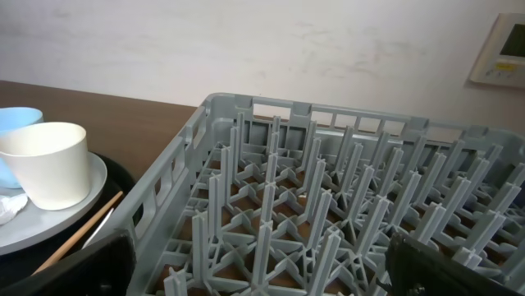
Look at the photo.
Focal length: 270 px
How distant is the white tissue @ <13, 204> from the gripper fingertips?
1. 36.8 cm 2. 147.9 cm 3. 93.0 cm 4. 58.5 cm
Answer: 1.
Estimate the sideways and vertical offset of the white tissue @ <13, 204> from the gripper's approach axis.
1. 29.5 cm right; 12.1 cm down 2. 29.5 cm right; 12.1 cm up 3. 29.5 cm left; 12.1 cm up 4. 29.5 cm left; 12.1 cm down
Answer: 4.
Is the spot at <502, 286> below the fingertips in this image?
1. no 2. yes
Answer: 2.
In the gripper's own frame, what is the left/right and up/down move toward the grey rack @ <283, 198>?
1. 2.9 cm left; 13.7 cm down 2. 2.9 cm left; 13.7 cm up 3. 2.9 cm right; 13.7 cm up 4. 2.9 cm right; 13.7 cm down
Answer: 4.
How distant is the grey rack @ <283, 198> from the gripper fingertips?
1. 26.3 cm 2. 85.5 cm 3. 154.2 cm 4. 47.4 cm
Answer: 1.
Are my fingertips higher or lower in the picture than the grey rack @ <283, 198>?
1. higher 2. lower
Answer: 2.
